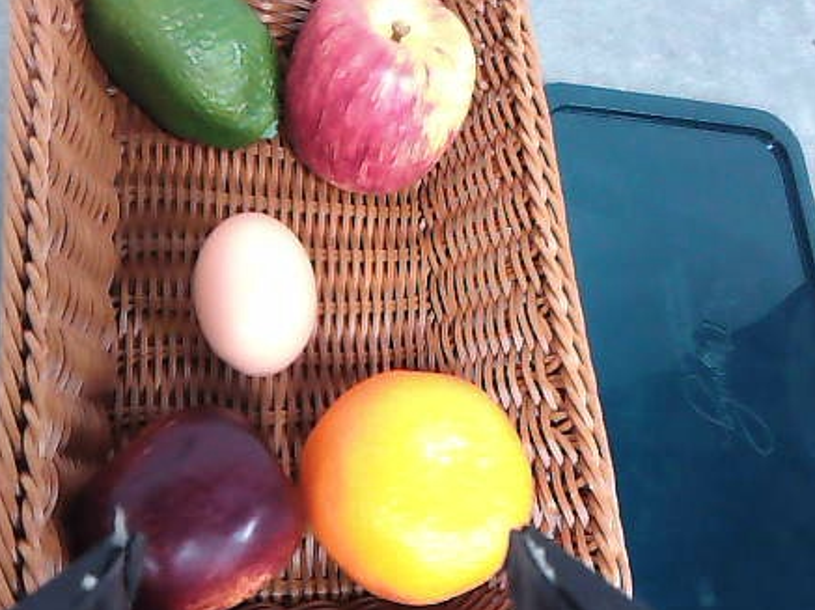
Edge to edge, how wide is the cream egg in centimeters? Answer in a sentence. The real width of the cream egg is roughly 4.4cm.
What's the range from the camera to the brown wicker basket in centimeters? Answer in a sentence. The camera sees the brown wicker basket at a depth of 25.7cm.
